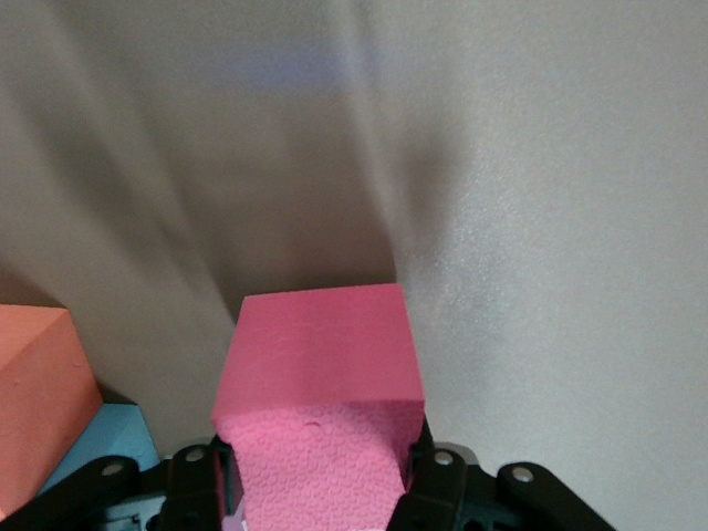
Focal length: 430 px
**Question:** Give me the direct distance from the red block near (321, 342) to pixel (503, 49).
[A] 23.3 centimetres
[B] 4.9 centimetres
[C] 10.6 centimetres
[D] 2.2 centimetres
**Answer:** C

**Question:** What depth does the camera see pixel (684, 434) at?
[A] 43.9 centimetres
[B] 94.1 centimetres
[C] 201.6 centimetres
[D] 20.5 centimetres
**Answer:** D

**Question:** Is the gap between the camera and pixel (625, 62) smaller than 6.5 centimetres?
[A] Yes
[B] No
**Answer:** B

**Question:** I need the actual distance from pixel (188, 356) to pixel (625, 62), not the on-screen one.
[A] 13.0 centimetres
[B] 30.8 centimetres
[C] 47.4 centimetres
[D] 20.0 centimetres
**Answer:** D

**Question:** In terms of distance to the camera, which is greater: the red block near (321, 342) or pixel (188, 356)?
[A] the red block near (321, 342)
[B] pixel (188, 356)
**Answer:** B

**Question:** How do pixel (503, 49) and pixel (183, 323) compare, which is closer to the camera?
[A] pixel (183, 323)
[B] pixel (503, 49)
**Answer:** B

**Question:** What's the distance from my viewpoint to pixel (99, 475)?
[A] 10.4 centimetres
[B] 18.8 centimetres
**Answer:** A

